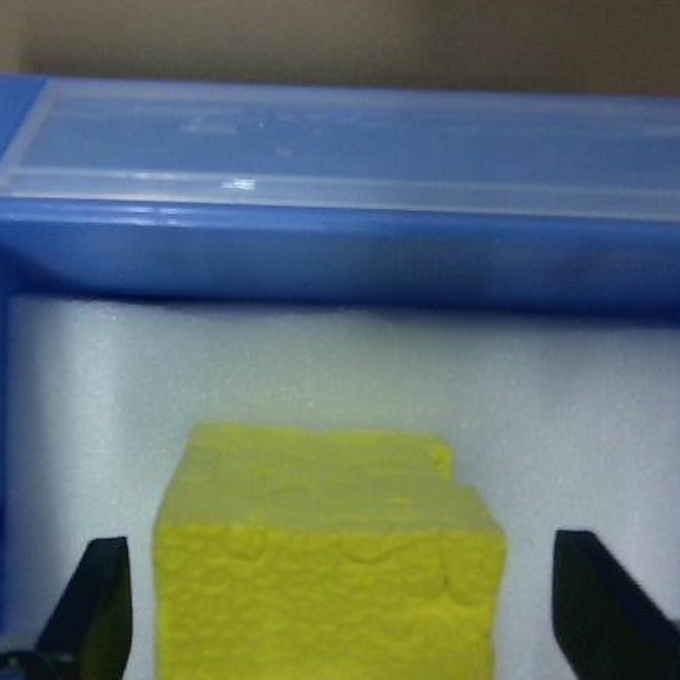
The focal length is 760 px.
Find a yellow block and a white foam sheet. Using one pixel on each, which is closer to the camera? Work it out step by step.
Yellow block: at (330, 555), depth ≈ 12.5 cm
White foam sheet: at (567, 417), depth ≈ 18.6 cm
Depths: 12.5 < 18.6
Closer: yellow block
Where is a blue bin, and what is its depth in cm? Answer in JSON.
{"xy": [530, 203], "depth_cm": 15.0}
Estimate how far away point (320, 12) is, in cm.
21.1
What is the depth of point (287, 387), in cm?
18.7
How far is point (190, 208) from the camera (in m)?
0.15
